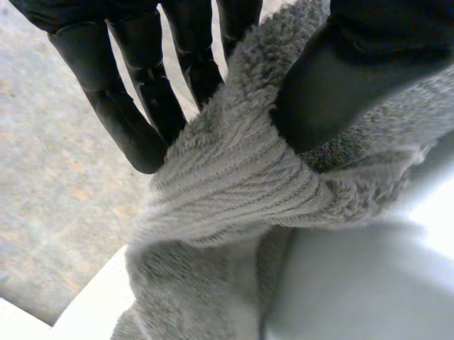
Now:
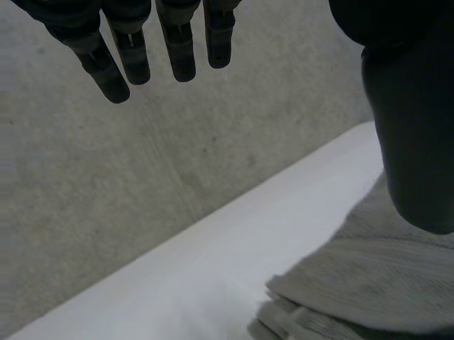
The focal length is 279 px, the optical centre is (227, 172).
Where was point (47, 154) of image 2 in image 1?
[58, 116]
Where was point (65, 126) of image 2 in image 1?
[62, 83]
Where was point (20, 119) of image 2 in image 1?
[19, 89]
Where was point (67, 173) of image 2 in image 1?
[83, 128]
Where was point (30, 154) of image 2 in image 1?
[43, 121]
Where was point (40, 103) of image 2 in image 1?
[29, 67]
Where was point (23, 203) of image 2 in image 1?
[57, 167]
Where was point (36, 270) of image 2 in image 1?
[93, 220]
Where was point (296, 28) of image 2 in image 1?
out of view
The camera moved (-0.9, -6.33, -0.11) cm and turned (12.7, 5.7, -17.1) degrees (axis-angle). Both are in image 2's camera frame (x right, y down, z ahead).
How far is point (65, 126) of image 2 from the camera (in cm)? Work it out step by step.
Same point in image 1: (62, 83)
Lens distortion: small
Without the rotation = (62, 83) rotated by (-12.7, -5.7, 17.1) degrees = (60, 96)
Shift in y = 96 - 126 = -30 px
Pixels from centre = 96 - 172 = -76 px
Depth = (focal length * move down - pixels from centre * move ahead) / shift = (279 * (-6.33) - (-76) * (-0.11)) / (-30) = (-1766.07 - 8.36) / (-30) = -1774.43 / (-30) = 59.1 cm
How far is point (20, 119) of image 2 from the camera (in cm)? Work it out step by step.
Same point in image 1: (19, 89)
Lens distortion: small
Without the rotation = (19, 89) rotated by (-12.7, -5.7, 17.1) degrees = (14, 87)
Shift in y = 87 - 119 = -32 px
Pixels from centre = 87 - 172 = -85 px
Depth = (focal length * move down - pixels from centre * move ahead) / shift = (279 * (-6.33) - (-85) * (-0.11)) / (-32) = (-1766.07 - 9.35) / (-32) = -1775.42 / (-32) = 55.5 cm
